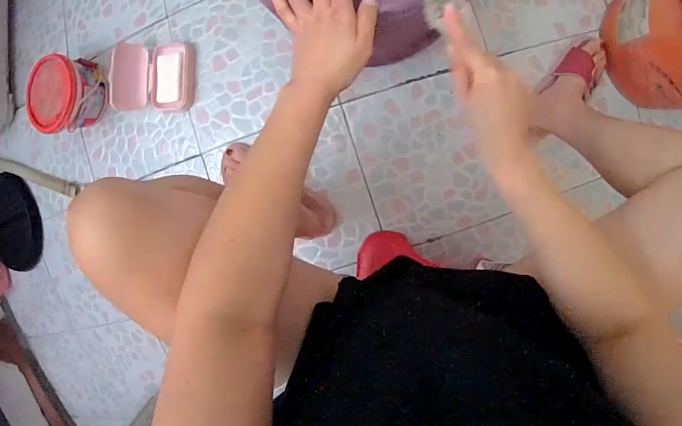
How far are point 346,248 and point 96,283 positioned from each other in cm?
52.6

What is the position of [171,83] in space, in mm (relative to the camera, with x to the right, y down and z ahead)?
(-336, -235, 720)

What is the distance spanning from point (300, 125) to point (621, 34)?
626 millimetres

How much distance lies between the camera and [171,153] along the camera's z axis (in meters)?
0.773

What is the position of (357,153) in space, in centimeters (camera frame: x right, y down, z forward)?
(2.9, -10.9, 75.2)

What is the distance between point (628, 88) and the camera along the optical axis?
634 mm

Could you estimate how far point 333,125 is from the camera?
2.456 ft

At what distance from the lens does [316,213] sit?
2.392ft

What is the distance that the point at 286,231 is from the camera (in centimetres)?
33.7

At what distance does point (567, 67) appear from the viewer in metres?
0.638

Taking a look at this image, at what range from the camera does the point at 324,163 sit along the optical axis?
2.498ft

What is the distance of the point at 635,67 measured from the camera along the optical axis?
563 millimetres

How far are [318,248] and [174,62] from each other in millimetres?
452

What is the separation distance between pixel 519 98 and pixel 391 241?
0.444m

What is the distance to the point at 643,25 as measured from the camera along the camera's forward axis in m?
0.497

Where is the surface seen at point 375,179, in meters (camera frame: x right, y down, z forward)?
(0.065, -0.062, 0.760)
